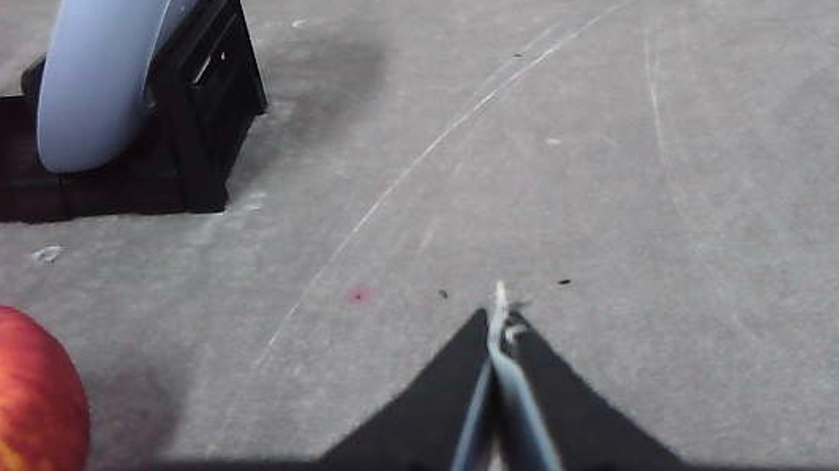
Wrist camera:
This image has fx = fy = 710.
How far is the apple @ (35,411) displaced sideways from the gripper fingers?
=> 13.0 centimetres left
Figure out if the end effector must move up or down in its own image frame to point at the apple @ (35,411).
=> down
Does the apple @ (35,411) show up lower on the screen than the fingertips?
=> yes
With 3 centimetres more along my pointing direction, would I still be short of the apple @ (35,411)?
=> yes
